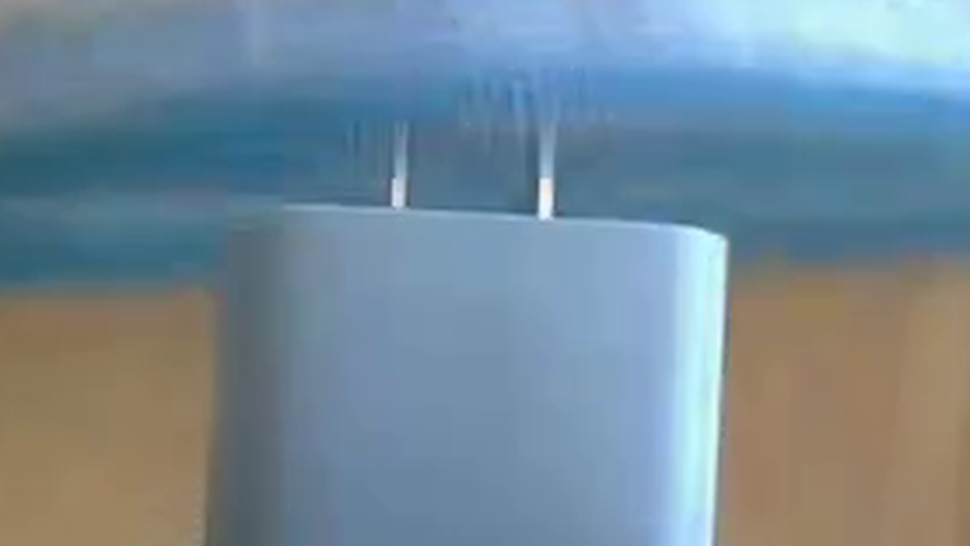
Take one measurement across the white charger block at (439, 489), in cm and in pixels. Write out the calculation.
Real size ≈ 3.6 cm
Edge pixels: (213, 477), (713, 504)
Size in pixels = sqrt((713 - 213)^2 + (504 - 477)^2) = 501 px
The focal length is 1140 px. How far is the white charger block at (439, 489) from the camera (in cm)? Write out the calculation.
Depth = focal length * real size / size in pixels = 1140 * 3.6 / 501 = 8.2 cm
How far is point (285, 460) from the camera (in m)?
0.080
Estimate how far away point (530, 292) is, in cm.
7.9
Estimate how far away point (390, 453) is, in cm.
7.9
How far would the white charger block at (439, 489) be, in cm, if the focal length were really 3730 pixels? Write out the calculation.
Depth = focal length * real size / size in pixels = 3730 * 3.6 / 501 = 26.8 cm
